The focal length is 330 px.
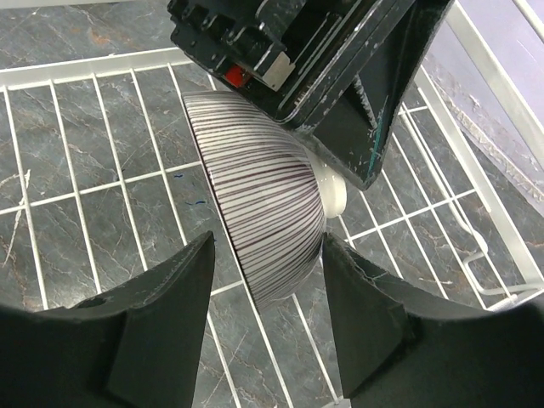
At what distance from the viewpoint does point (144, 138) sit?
267 millimetres

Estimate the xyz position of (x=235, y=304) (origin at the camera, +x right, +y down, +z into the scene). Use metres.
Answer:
(-0.027, 0.072, 0.239)

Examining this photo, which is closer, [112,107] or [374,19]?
[374,19]

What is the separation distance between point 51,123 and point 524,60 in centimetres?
40.1

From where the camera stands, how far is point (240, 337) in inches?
9.14

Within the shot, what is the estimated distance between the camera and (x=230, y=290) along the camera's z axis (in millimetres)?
242

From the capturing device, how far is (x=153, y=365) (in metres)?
0.070

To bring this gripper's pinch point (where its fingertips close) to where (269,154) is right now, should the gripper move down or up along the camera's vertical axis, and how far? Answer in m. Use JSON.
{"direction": "up", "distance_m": 0.036}

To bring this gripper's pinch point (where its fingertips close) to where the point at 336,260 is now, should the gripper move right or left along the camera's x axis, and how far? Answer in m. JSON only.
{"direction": "right", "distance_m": 0.024}

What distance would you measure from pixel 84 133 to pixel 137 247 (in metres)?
0.102

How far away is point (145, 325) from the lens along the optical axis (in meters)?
0.066

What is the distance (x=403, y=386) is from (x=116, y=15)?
35.9cm

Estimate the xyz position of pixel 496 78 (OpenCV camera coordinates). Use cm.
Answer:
(16.2, -9.1, 23.7)

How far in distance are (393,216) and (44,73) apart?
0.944ft

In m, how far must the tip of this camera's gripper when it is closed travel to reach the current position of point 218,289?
0.107

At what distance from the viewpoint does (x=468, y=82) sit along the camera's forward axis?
0.336 meters

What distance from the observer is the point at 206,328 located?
228 mm

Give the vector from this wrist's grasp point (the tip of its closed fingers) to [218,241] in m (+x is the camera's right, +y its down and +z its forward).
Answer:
(-0.038, 0.011, 0.103)

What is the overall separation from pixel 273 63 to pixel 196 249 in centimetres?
6.7

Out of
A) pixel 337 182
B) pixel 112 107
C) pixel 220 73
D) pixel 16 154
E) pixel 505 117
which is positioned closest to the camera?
pixel 220 73

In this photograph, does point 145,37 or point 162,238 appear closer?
point 162,238

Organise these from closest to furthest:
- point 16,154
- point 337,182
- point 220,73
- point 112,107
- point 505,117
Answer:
point 220,73, point 337,182, point 16,154, point 112,107, point 505,117

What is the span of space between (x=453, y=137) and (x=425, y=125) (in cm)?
7.4

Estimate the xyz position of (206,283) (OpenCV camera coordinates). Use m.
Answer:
(-0.024, 0.029, 0.123)

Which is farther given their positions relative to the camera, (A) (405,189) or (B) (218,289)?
(A) (405,189)

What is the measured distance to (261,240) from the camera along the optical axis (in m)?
0.123

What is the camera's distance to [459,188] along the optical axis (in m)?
0.332
